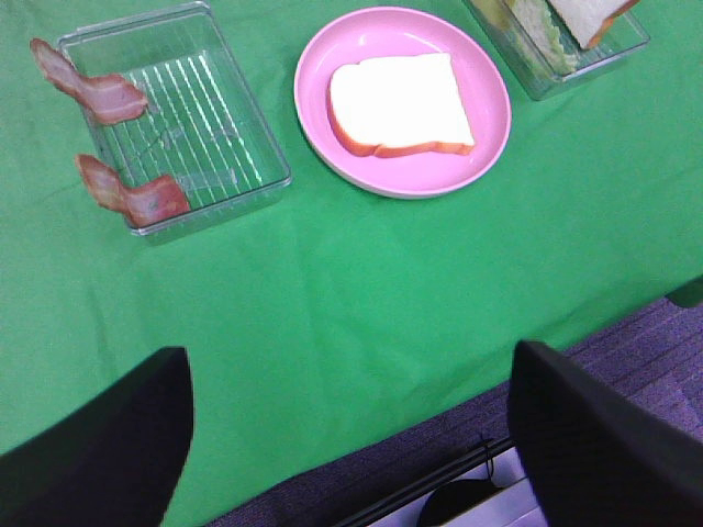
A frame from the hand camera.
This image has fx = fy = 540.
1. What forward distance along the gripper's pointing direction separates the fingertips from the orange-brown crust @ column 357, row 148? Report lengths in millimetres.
394
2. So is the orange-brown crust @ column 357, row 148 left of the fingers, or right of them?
right
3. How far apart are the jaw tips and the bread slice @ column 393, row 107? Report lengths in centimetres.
42.0
